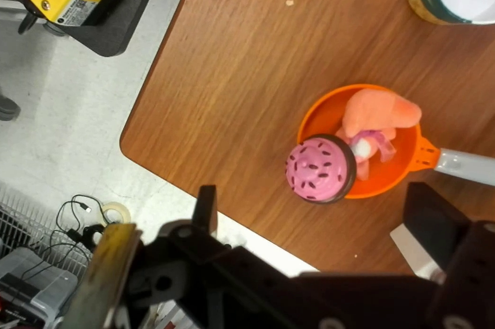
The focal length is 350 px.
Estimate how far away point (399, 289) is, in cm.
8.6
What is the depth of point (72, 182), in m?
1.25
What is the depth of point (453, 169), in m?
0.24
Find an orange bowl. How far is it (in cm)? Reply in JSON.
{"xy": [375, 190], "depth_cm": 26.9}
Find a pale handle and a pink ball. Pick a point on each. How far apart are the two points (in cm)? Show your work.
Pale handle: at (486, 168), depth ≈ 23.9 cm
Pink ball: at (317, 168), depth ≈ 22.2 cm
Gap across the image ≈ 12.0 cm
Depth gap = 23.9 - 22.2 = 1.7 cm
Distance = √(gap across the image² + depth gap²) = √(12.0² + 1.7²) = 12.1 cm
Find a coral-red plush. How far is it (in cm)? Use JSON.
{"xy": [375, 112], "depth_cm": 23.1}
